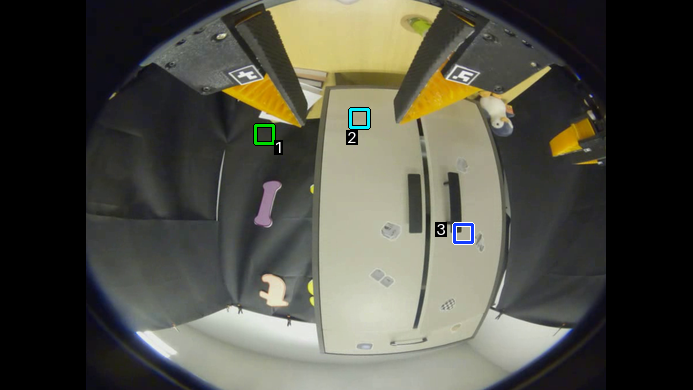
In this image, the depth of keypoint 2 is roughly 45.6 centimetres.
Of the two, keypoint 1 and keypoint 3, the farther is keypoint 1.
